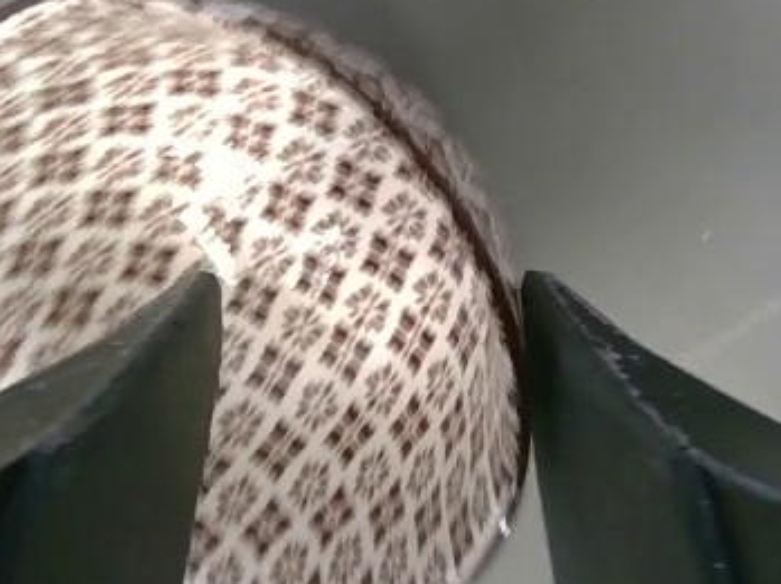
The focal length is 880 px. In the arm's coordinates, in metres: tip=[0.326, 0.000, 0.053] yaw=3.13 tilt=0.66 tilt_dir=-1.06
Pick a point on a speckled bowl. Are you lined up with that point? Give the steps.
Speckled bowl: at (115, 139)
Spot straight below the gripper: (421, 231)
Gap right in the image: about -0.057 m
Gap up in the image: about 0.017 m
Image right, in the arm's axes = (cos(yaw), sin(yaw)) = (cos(3.13), sin(3.13)) = (-1.000, 0.012)
Image up, in the arm's axes = (-sin(yaw), cos(yaw)) = (-0.012, -1.000)
Move = gap right * image right + gap up * image up = -0.057 * (-1.000, 0.012) + 0.017 * (-0.012, -1.000) = (0.057, -0.018) m
Goal = tip + move = (0.326, 0.000) + (0.057, -0.018) = (0.383, -0.018) m
Distance to move = sqrt(0.057^2 + (-0.018)^2) = 0.060 m
Lined up (within 0.02 m)? 0.060 >= 0.02, so no
